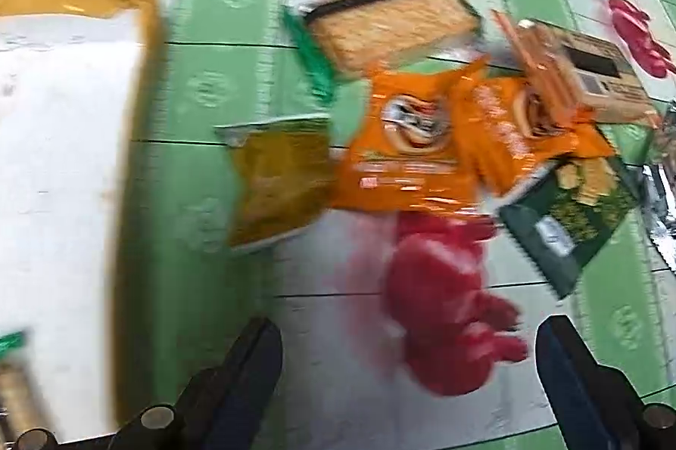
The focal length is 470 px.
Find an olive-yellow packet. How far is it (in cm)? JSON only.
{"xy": [279, 182], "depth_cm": 16.7}
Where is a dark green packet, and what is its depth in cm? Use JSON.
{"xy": [571, 205], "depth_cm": 22.5}
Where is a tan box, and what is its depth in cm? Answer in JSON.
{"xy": [590, 69], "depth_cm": 22.9}
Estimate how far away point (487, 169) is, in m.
0.204
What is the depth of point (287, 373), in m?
0.164
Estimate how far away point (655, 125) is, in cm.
27.2
